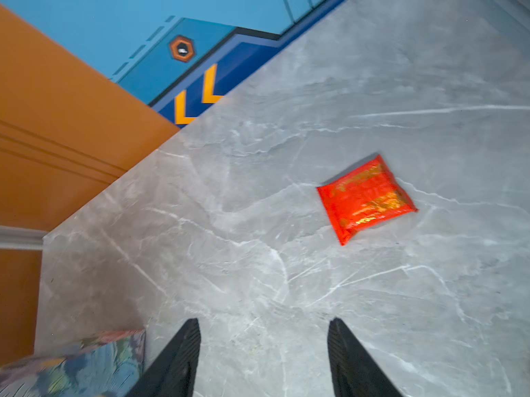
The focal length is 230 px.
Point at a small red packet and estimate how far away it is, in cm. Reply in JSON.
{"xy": [365, 199], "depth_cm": 29.4}
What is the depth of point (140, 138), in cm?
55.7
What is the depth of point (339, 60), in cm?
38.6
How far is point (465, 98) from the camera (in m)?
0.289
